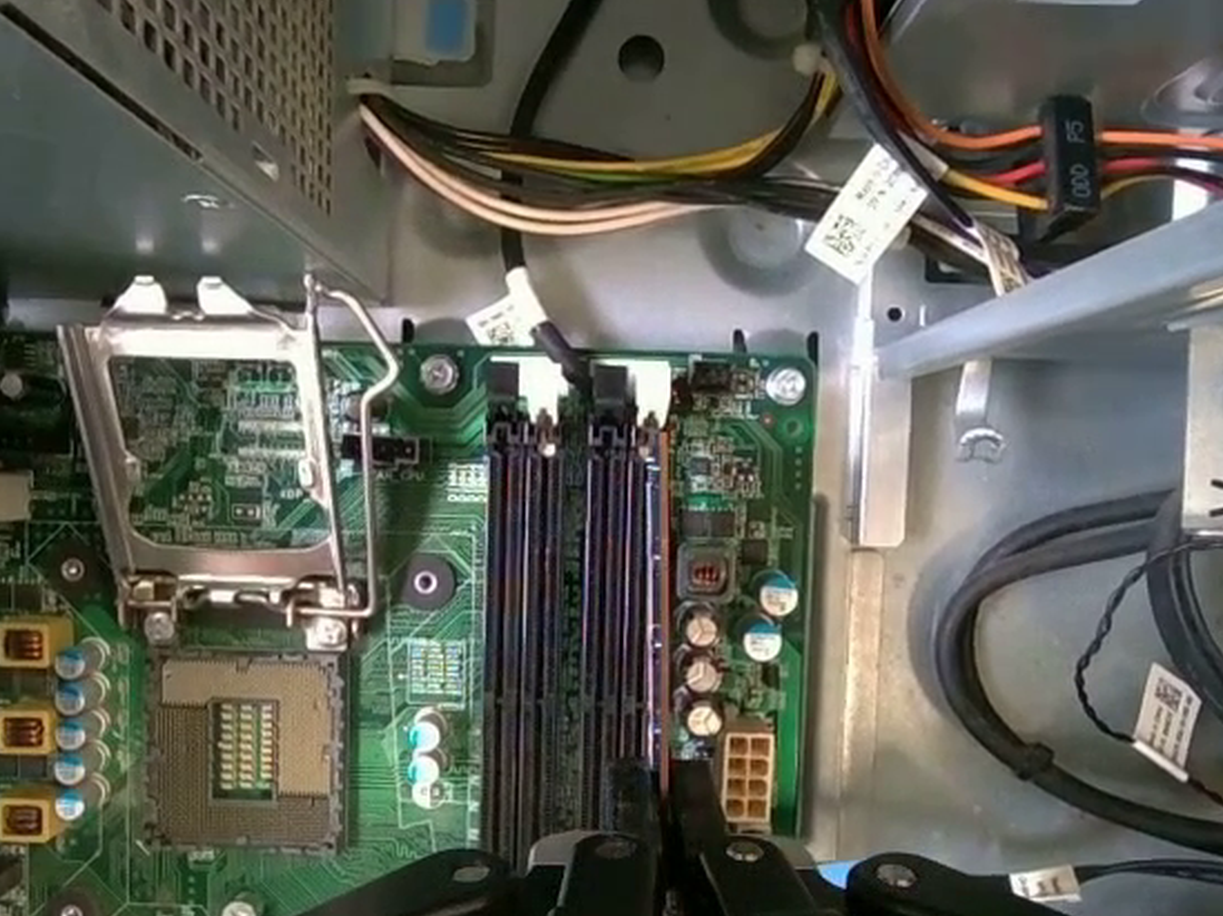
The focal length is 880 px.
To drag the ram away from the open processor socket, should I pull it rightward in the picture?
yes
If I want to set a napkin beside the ram on the side facing the open processor socket, which side of the ram is that in the image, right or left?
left
